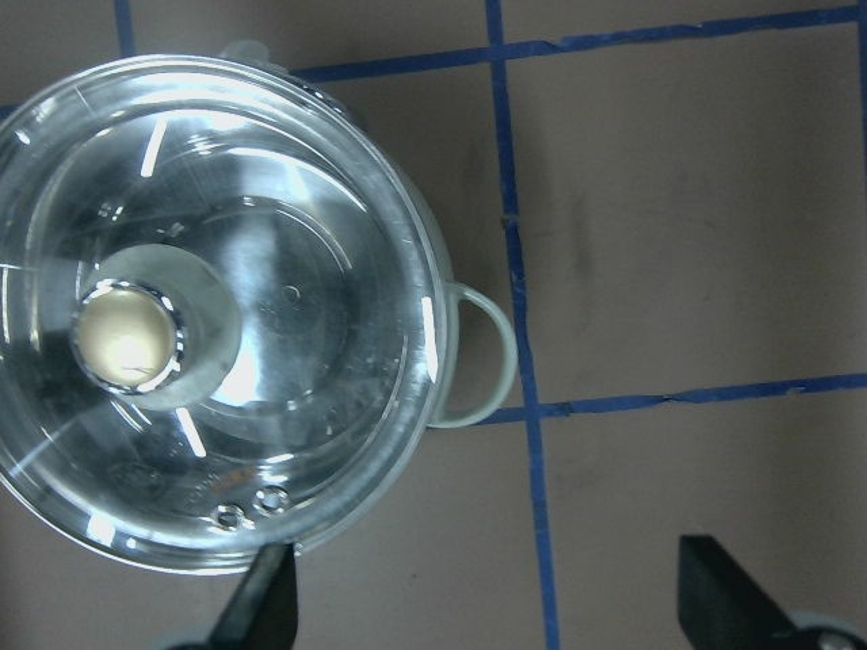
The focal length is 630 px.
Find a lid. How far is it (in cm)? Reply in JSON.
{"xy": [221, 290], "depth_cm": 25.9}
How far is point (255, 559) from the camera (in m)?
0.136
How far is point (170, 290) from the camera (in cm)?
24.2
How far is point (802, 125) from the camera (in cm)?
40.4
